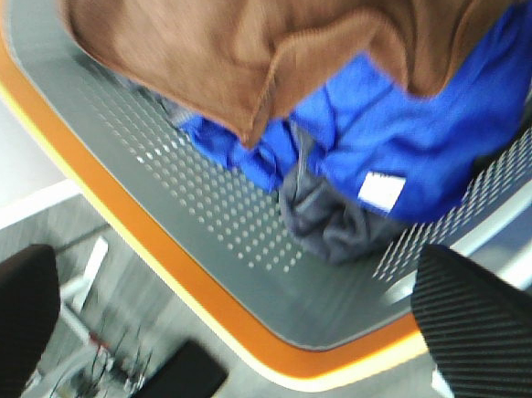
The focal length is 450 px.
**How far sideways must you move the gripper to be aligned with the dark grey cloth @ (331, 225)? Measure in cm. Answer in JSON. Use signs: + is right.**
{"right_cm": 7.5}

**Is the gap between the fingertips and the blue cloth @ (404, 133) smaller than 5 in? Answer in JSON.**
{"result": false}

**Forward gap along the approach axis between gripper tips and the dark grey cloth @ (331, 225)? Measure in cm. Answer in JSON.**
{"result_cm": 20.4}

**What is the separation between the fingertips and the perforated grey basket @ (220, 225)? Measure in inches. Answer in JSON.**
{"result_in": 9.0}

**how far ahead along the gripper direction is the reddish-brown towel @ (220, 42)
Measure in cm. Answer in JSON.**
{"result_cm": 22.7}

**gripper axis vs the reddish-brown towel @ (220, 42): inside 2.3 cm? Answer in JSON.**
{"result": false}

